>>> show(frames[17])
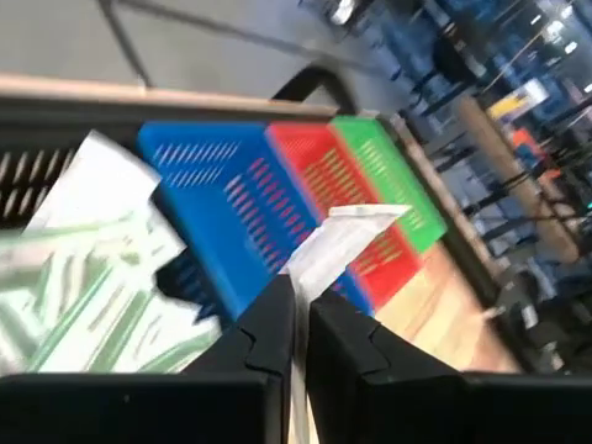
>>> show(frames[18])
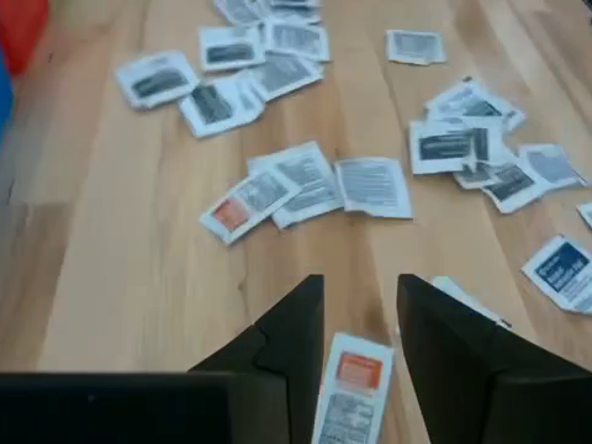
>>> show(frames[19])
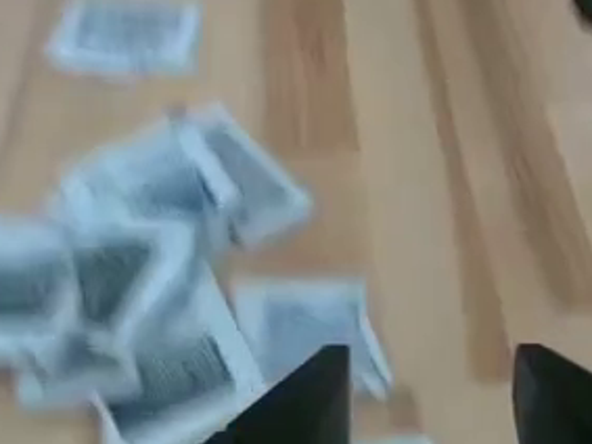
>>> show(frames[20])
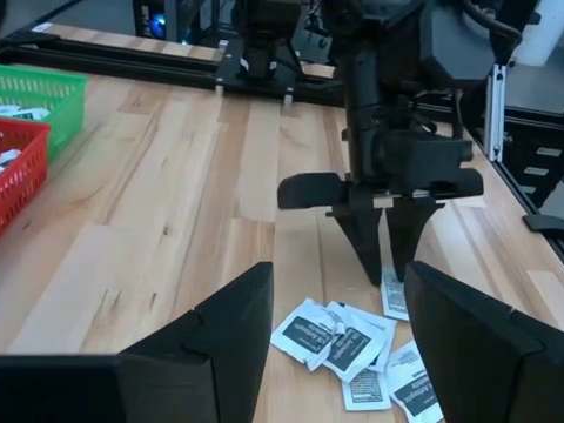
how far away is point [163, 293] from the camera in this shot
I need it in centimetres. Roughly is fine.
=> 31 cm
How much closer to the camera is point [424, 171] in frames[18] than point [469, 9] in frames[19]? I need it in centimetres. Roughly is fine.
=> 7 cm
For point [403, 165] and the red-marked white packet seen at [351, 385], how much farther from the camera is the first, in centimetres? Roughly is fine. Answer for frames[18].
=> 8 cm
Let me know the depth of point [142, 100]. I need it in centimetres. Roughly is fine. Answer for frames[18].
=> 30 cm
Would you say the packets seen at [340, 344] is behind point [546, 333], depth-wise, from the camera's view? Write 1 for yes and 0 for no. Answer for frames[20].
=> 1
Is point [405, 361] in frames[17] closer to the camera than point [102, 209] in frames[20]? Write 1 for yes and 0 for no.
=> 1
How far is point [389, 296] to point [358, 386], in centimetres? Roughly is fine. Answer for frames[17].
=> 24 cm
